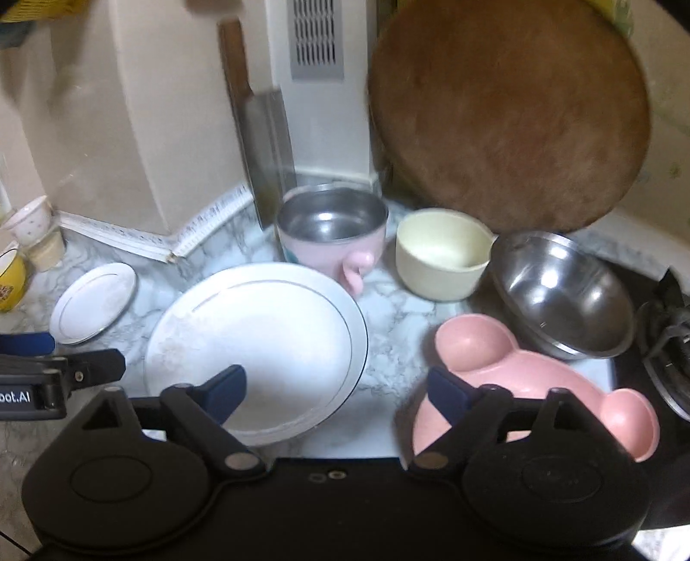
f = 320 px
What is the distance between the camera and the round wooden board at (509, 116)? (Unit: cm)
31 cm.

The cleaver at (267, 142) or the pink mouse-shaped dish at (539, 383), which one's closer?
The pink mouse-shaped dish.

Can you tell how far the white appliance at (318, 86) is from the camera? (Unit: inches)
15 in.

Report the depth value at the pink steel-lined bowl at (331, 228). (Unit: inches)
16 in.

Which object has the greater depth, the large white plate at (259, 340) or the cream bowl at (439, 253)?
The cream bowl.

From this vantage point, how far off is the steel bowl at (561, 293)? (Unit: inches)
13 in.

